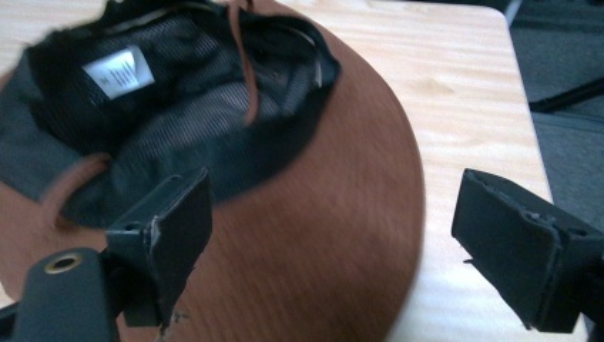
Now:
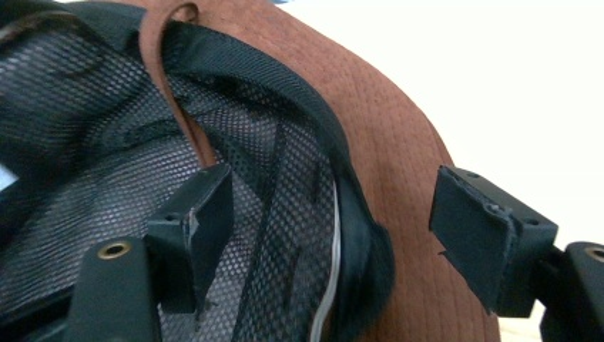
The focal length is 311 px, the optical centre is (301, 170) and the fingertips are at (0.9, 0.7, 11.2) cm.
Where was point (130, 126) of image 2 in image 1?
[205, 77]
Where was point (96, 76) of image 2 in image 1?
[194, 43]
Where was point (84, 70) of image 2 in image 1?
[190, 38]
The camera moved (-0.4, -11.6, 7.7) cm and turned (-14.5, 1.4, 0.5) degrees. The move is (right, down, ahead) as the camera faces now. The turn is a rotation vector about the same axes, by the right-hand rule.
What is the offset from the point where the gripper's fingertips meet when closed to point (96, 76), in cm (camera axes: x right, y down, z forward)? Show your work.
In image 1: (194, 43)
Lens distortion: small
With the camera's turn undone = (194, 43) rotated by (14.5, -1.4, -0.5) degrees = (166, -63)
Shift in y = -63 - 76 = -139 px
Pixels from centre = -63 - 170 = -233 px
Depth = (focal length · move down - pixels from centre · move ahead) / shift = (311 · (-11.6) - (-233) · 7.7) / (-139) = (-3607.6 - (-1794.1)) / (-139) = -1813.5 / (-139) = 13.0 cm
Right of the camera ≈ -8.7 cm
Down from the camera ≈ -4.0 cm
From the fingertips = (right, down, depth) - fingertips = (-8.7, -4.0, 13.0) - (0.9, 0.7, 11.2) = (-9.6, -4.7, 1.8) cm
If I closed now, would that point be between the fingertips? no
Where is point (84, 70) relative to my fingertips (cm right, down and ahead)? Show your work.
In image 1: (190, 38)
Lens distortion: small
With the camera's turn undone = (190, 38) rotated by (14.5, -1.4, -0.5) degrees = (161, -69)
Shift in y = -69 - 70 = -139 px
Pixels from centre = -69 - 170 = -239 px
Depth = (focal length · move down - pixels from centre · move ahead) / shift = (311 · (-11.6) - (-239) · 7.7) / (-139) = (-3607.6 - (-1840.3)) / (-139) = -1767.3 / (-139) = 12.7 cm
Right of the camera = (x - centre x) · depth / focal length = (84 - 301) · 12.7 / 311 = -8.9 cm
Down from the camera = (y - centre y) · depth / focal length = (70 - 170) · 12.7 / 311 = -4.1 cm
From the fingertips = (right, down, depth) - fingertips = (-8.9, -4.1, 12.7) - (0.9, 0.7, 11.2) = (-9.8, -4.8, 1.5) cm
If I closed now, would that point be between the fingertips? no
